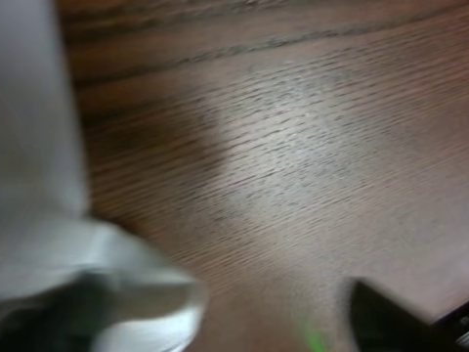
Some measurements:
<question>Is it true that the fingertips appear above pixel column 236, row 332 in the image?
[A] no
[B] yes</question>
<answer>[B] yes</answer>
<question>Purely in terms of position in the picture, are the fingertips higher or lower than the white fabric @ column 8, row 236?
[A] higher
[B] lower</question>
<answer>[B] lower</answer>
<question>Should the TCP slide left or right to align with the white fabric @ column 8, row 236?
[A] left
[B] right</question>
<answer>[A] left</answer>
